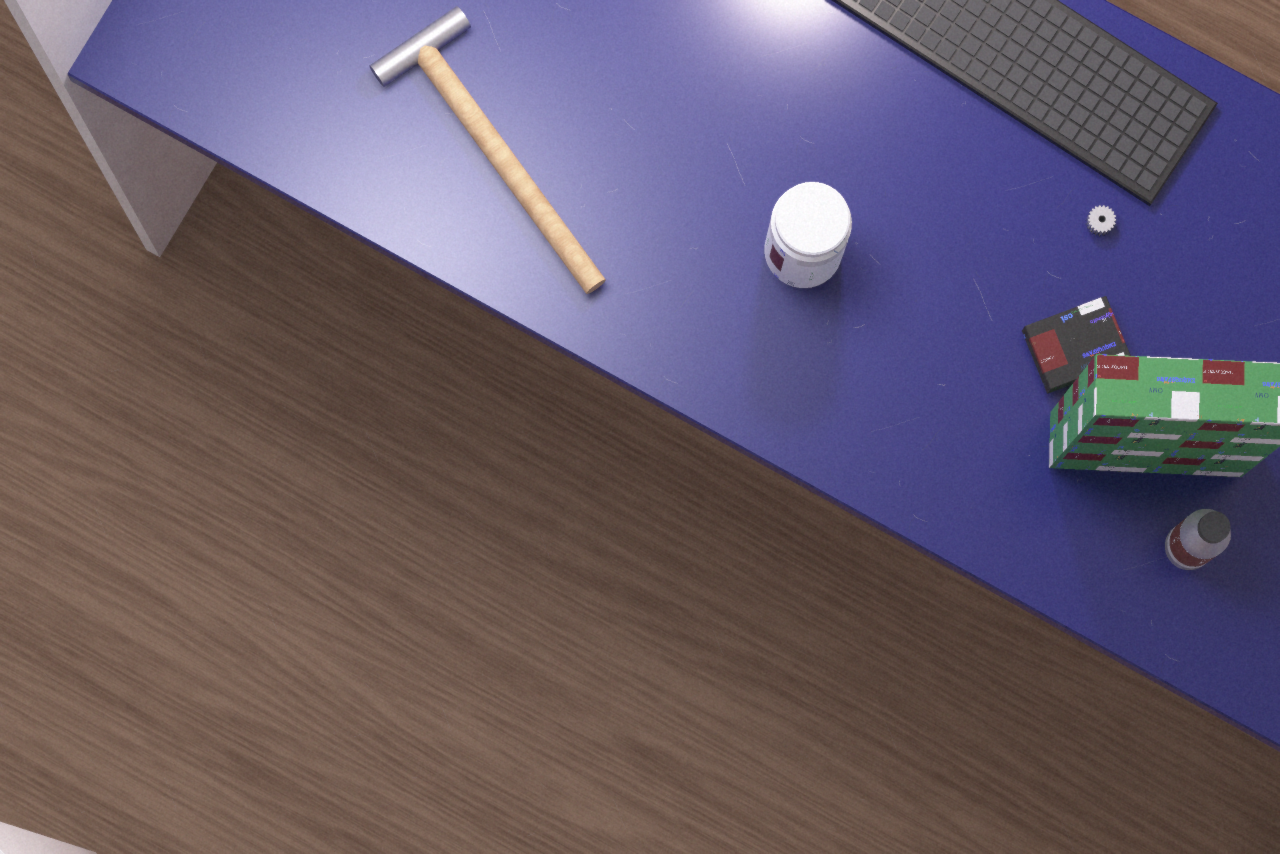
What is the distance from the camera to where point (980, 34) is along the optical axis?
344.5 cm

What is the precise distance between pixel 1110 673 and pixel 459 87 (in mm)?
1266

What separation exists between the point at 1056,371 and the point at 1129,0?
1.09 meters

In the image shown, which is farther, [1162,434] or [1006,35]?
[1006,35]

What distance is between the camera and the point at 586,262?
11.117 feet

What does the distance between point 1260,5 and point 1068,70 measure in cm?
97.2

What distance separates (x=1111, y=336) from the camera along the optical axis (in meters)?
3.38

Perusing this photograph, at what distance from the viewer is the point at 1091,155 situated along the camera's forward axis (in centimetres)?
342.8

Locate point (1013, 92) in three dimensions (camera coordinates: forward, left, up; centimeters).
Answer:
(343.5, -38.6, 34.6)

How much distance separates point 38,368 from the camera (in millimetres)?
4212

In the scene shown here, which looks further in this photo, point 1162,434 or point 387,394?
point 387,394

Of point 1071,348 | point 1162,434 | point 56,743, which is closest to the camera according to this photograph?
point 1162,434

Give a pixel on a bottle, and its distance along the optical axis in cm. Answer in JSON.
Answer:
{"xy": [1198, 539], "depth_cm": 325.2}

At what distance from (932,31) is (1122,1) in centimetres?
94.2

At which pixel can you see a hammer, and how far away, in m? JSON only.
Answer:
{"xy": [486, 136], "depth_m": 3.408}

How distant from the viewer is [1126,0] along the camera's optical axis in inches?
170.13

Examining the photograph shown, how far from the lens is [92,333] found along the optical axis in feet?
13.85

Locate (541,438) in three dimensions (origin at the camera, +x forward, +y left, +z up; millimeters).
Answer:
(4208, 125, -15)

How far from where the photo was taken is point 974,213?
3430 mm
